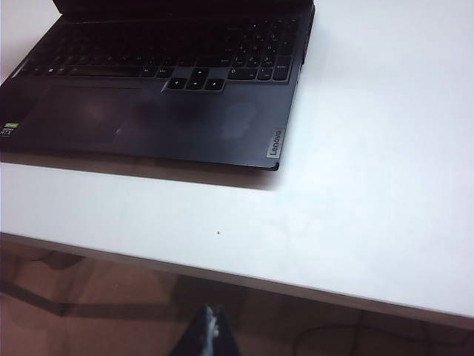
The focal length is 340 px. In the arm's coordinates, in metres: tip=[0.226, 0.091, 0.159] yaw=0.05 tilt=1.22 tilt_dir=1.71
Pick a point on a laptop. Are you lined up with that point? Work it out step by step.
Laptop: at (185, 79)
Spot straight below the gripper: below the picture
Error right in the picture: about -0.081 m
Error up in the picture: about 0.265 m
Picture right, in the arm's axes = (cos(yaw), sin(yaw)) = (cos(0.05), sin(0.05)) = (0.999, 0.050)
Picture up, in the arm's axes = (-sin(yaw), cos(yaw)) = (-0.050, 0.999)
Move = error right * picture right + error up * picture up = -0.081 * (0.999, 0.050) + 0.265 * (-0.050, 0.999) = (-0.094, 0.261) m
New position = tip + move = (0.226, 0.091) + (-0.094, 0.261) = (0.132, 0.352) m
Length of the move = sqrt((-0.094)^2 + 0.261^2) = 0.277 m
Lined up (within 0.02 m)? 0.277 >= 0.02, so no
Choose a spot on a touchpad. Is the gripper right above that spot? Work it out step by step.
Touchpad: at (71, 114)
Spot straight below the gripper: below the picture
Error right in the picture: about -0.200 m
Error up in the picture: about 0.232 m
Picture right, in the arm's axes = (cos(yaw), sin(yaw)) = (cos(0.05), sin(0.05)) = (0.999, 0.050)
Picture up, in the arm's axes = (-sin(yaw), cos(yaw)) = (-0.050, 0.999)
Move = error right * picture right + error up * picture up = -0.200 * (0.999, 0.050) + 0.232 * (-0.050, 0.999) = (-0.211, 0.222) m
New position = tip + move = (0.226, 0.091) + (-0.211, 0.222) = (0.015, 0.313) m
Length of the move = sqrt((-0.211)^2 + 0.222^2) = 0.306 m
Lined up (within 0.02 m)? 0.306 >= 0.02, so no
